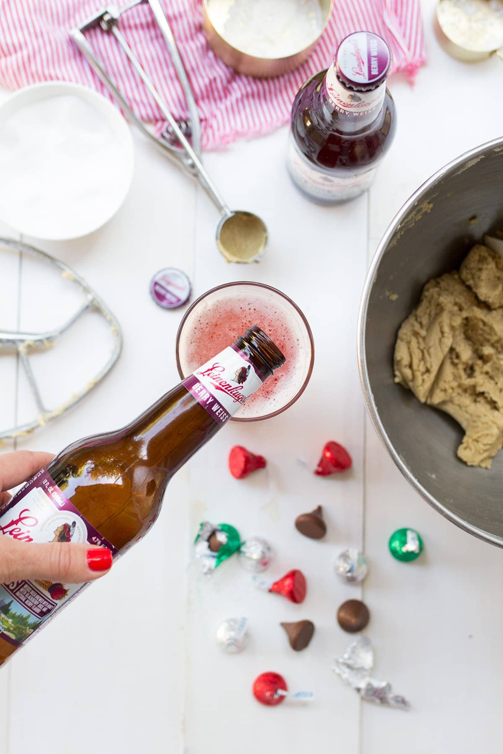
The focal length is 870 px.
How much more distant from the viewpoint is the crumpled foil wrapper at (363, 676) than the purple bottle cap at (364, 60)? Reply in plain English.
I'd say 14.0 cm.
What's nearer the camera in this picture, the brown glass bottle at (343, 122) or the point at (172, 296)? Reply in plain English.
Closer: the brown glass bottle at (343, 122)
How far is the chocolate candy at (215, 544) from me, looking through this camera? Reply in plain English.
The depth is 59.6 cm.
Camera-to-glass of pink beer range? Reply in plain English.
It's 57.6 cm away.
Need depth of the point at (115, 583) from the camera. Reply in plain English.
Estimated at 61.2 cm.
